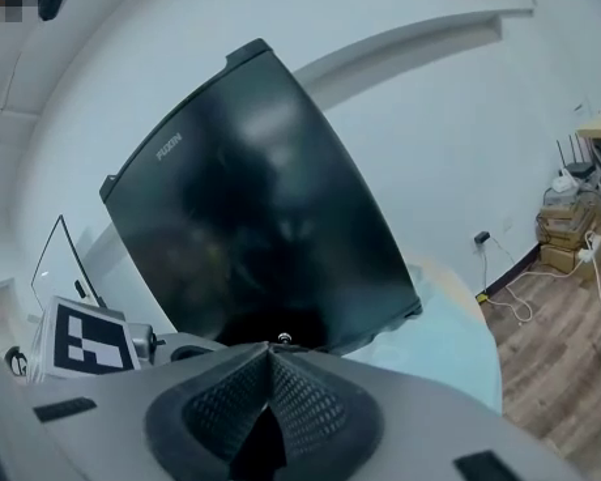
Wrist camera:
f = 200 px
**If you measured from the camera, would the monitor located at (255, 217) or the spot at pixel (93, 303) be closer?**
Closer: the monitor located at (255, 217)

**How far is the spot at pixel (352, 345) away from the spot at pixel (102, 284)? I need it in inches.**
The distance is about 68.2 in.

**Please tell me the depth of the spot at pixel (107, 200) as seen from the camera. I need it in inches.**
It's 10.4 in away.

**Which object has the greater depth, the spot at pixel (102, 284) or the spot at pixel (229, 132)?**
The spot at pixel (102, 284) is further.

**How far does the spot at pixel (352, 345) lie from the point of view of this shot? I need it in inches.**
Roughly 11.2 in from the viewpoint.

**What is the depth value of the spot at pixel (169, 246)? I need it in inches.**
The depth is 10.5 in.

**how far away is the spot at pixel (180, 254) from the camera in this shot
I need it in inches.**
Close to 10.6 in.

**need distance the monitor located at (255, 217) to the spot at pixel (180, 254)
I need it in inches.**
Around 5.4 in.

